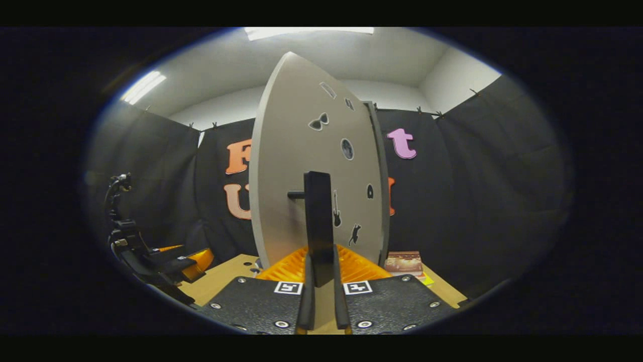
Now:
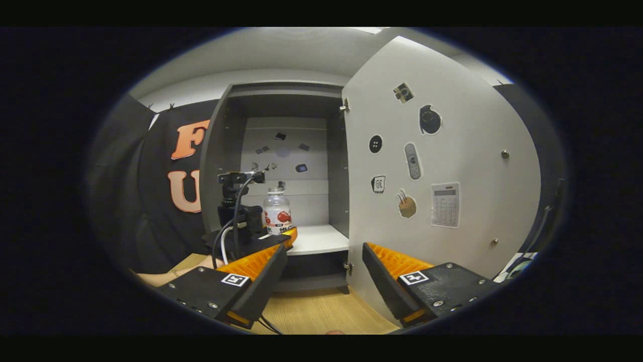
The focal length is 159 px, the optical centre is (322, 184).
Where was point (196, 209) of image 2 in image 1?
[249, 216]
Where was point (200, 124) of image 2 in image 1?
[248, 142]
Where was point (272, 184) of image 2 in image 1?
hidden
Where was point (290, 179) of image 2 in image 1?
hidden
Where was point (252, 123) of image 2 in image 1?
hidden
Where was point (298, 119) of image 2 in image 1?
hidden
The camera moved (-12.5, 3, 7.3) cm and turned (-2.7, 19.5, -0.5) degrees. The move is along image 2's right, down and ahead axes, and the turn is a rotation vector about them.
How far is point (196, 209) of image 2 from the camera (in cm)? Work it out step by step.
Same point in image 1: (249, 216)
Lens distortion: too large to triangulate
Depth: about 75.0 cm
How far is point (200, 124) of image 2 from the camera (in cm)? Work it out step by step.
Same point in image 1: (248, 142)
Lens distortion: too large to triangulate
Depth: about 77.0 cm
